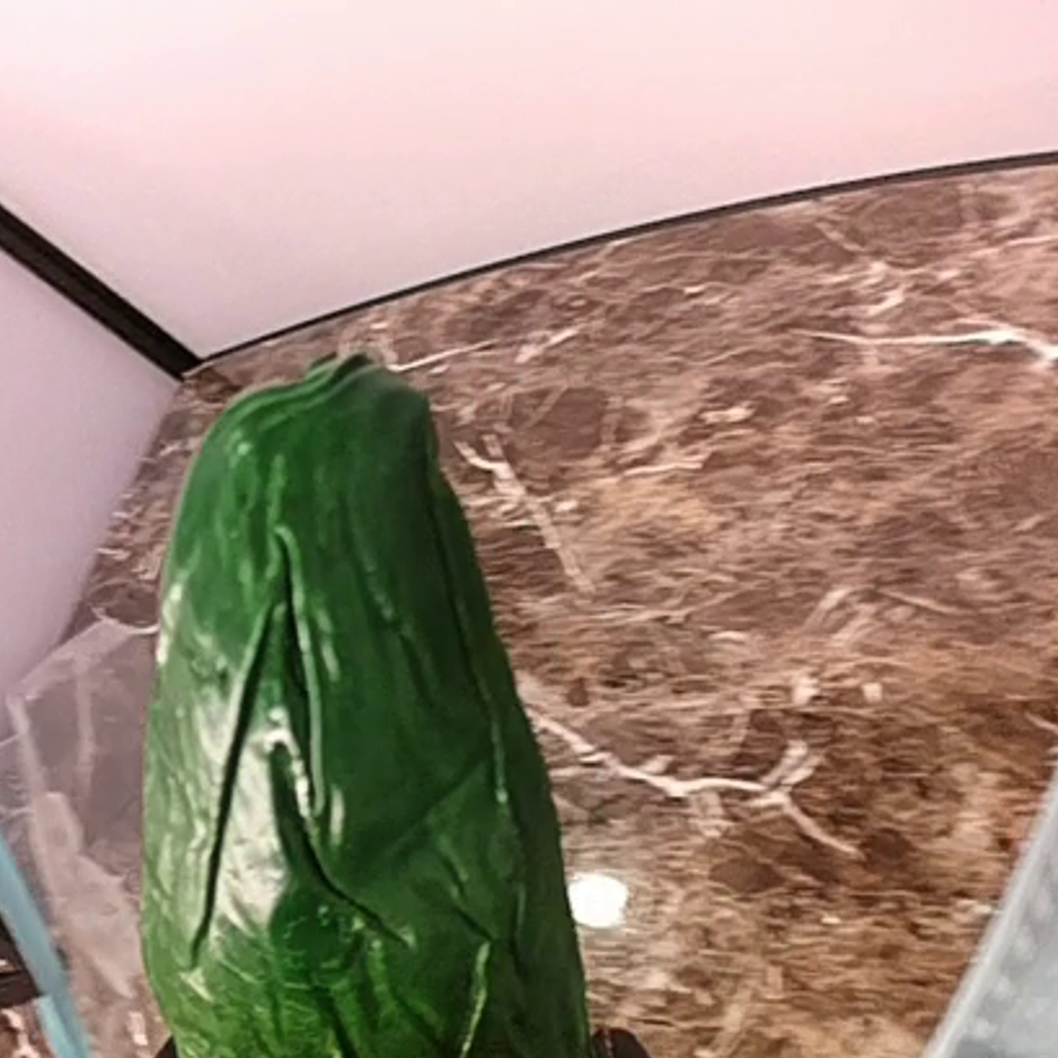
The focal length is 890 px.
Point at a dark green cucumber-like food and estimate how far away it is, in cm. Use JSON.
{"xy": [368, 976], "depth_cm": 6.6}
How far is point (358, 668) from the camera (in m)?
0.065
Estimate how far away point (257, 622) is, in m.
0.065
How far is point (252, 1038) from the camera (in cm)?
6.7
